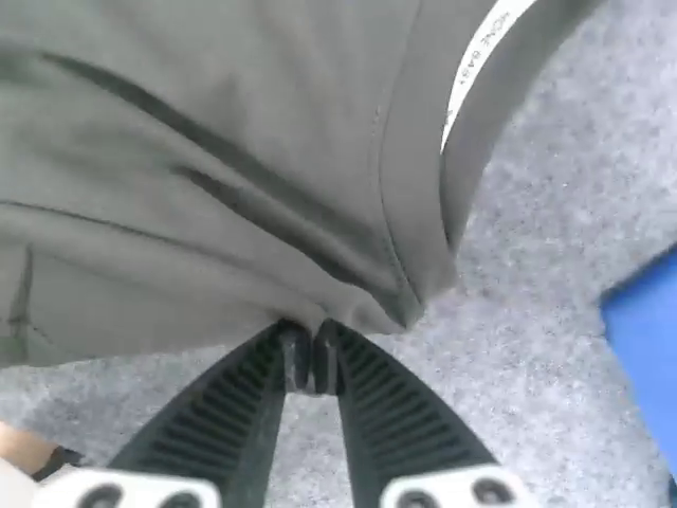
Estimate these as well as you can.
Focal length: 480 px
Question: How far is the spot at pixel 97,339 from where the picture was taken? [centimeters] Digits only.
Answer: 15.5

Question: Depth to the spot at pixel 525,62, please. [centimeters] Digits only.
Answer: 15.9

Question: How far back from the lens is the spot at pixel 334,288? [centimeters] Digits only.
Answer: 15.0

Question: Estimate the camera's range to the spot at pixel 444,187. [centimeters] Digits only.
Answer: 15.7

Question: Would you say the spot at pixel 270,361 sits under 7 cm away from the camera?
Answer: no

